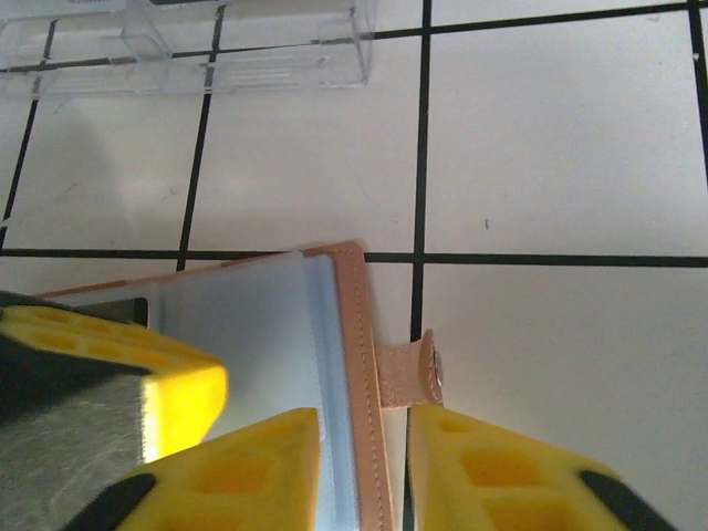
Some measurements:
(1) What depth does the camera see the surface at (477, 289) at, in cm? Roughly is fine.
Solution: roughly 16 cm
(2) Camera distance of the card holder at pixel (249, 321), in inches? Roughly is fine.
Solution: roughly 6 in
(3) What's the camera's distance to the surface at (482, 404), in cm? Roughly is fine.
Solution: roughly 15 cm
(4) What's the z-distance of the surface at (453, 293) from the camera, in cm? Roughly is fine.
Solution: roughly 16 cm
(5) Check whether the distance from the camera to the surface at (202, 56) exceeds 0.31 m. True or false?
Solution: false
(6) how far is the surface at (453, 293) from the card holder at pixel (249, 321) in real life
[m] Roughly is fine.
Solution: roughly 0.08 m
